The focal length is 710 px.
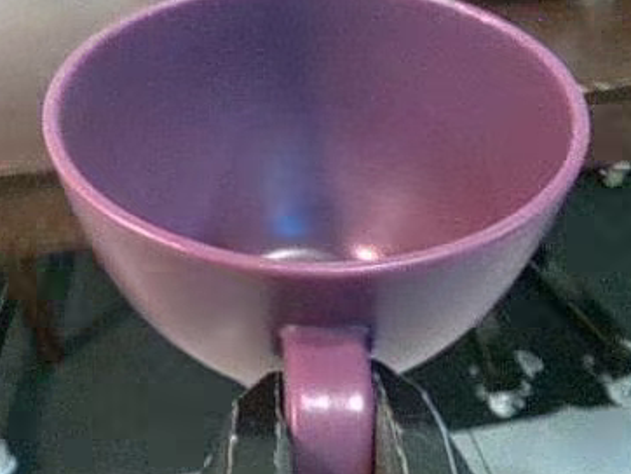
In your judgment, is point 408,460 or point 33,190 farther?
point 33,190

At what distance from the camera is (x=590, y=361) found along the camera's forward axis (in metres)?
1.053

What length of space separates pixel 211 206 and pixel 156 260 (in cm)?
7.9

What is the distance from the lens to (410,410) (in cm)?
8.9

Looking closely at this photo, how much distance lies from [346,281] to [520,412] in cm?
108.3

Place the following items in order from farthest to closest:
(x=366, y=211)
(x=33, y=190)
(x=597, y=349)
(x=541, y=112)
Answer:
(x=597, y=349), (x=33, y=190), (x=366, y=211), (x=541, y=112)

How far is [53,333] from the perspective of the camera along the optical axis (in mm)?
1218

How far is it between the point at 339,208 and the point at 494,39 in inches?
2.42

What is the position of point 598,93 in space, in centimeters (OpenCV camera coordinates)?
(18.9, -9.6, 49.8)

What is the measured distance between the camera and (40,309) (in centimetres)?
117.9

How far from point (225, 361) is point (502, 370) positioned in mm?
953

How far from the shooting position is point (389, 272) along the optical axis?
9.3 cm

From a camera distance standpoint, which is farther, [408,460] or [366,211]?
[366,211]

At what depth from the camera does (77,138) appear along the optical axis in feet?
0.417

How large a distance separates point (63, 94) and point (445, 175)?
8.5 centimetres

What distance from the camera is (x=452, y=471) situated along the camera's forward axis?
8.0 centimetres

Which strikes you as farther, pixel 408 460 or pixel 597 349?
pixel 597 349

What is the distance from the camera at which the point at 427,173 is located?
0.556ft

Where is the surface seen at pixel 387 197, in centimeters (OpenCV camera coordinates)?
(1.8, -1.0, 18.1)

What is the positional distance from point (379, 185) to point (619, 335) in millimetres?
969

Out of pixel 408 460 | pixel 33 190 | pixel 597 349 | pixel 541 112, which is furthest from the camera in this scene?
pixel 597 349

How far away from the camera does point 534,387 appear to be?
111.8 cm

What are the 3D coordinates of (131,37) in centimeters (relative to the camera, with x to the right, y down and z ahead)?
(-3.6, -3.9, 14.0)
